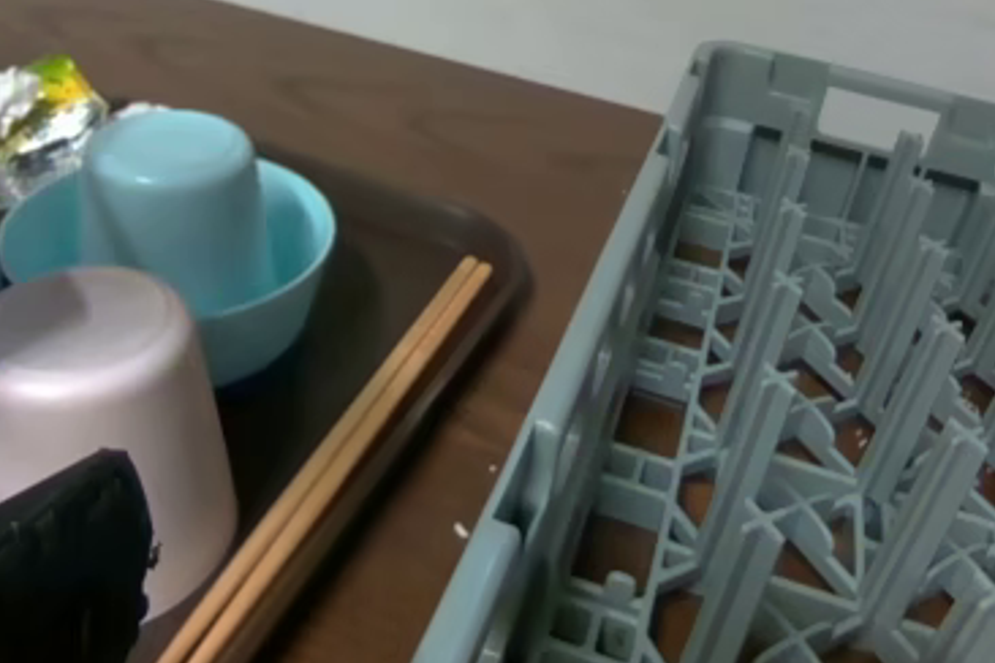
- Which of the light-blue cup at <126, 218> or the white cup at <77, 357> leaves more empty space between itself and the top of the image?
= the white cup
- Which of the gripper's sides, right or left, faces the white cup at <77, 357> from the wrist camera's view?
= left
